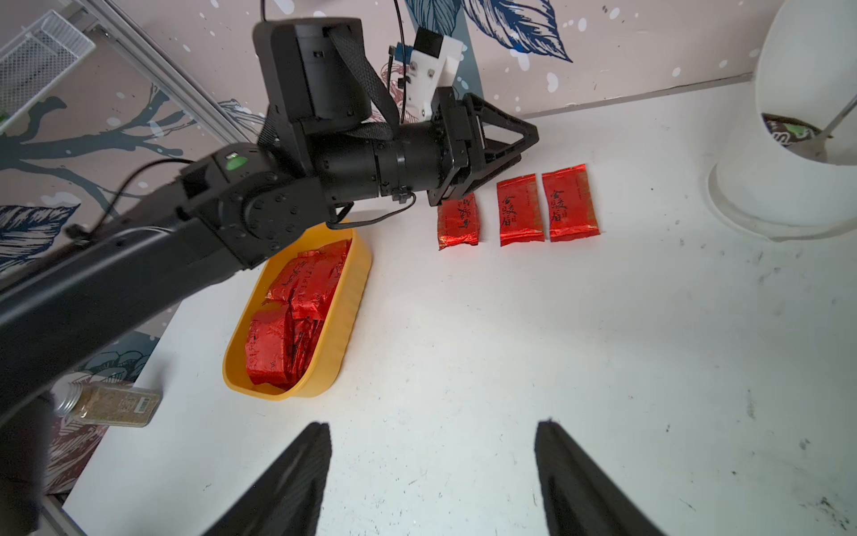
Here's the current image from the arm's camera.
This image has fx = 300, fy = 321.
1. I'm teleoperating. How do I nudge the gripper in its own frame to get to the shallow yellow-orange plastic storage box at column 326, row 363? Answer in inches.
Shift 5.1 in left, 7.1 in down and 8.6 in forward.
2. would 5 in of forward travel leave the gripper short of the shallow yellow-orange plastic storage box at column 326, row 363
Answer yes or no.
Yes.
